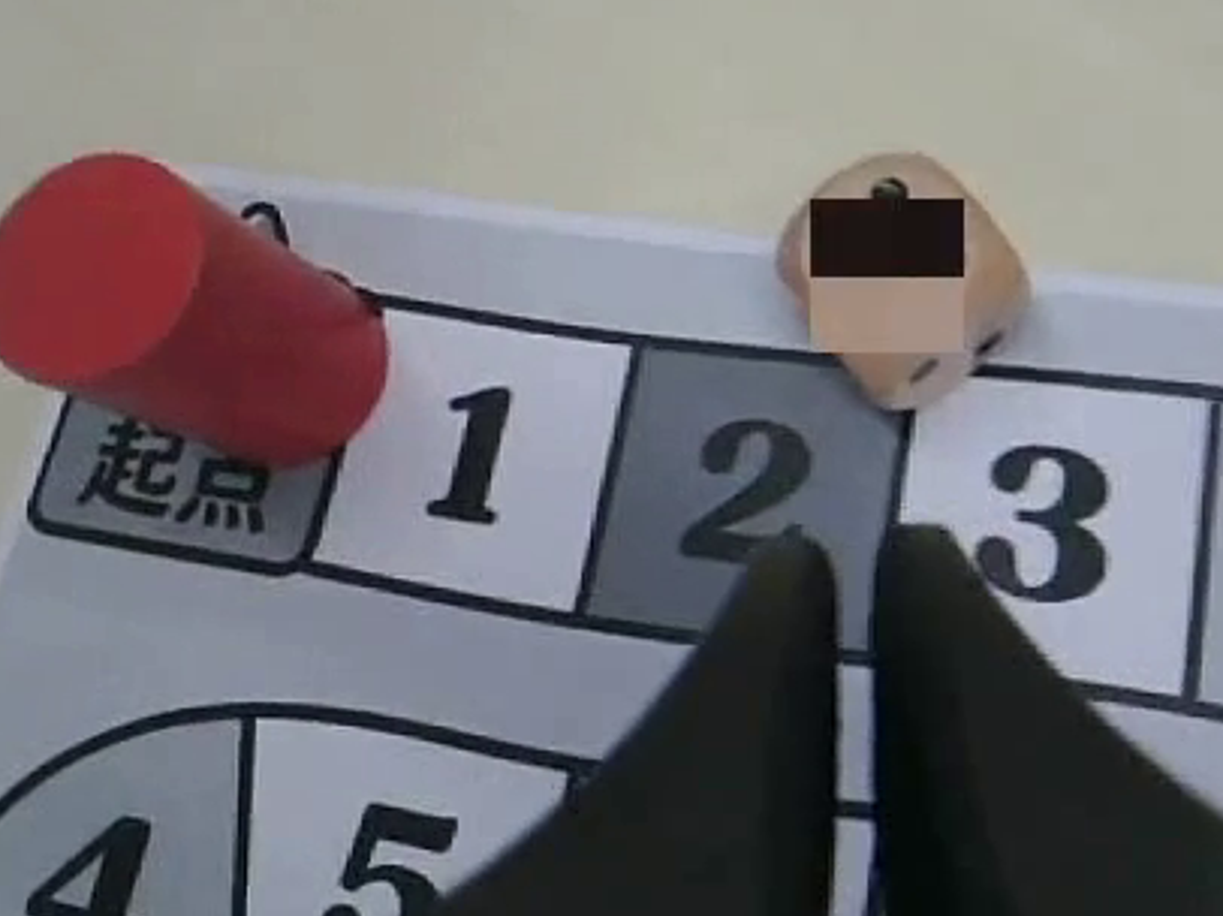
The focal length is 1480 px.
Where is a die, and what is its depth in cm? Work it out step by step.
Position in the image: (905, 278)
Endpoints: (815, 190), (981, 356)
Span in the image = √((981 - 815)² + (356 - 190)²) = 235 px
True span ≈ 3.5 cm
Depth = focal length × true span / span in the image = 1480 × 3.5 / 235 = 22.0 cm
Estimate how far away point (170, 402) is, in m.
0.213
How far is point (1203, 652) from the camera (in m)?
0.212
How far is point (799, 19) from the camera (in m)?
0.260
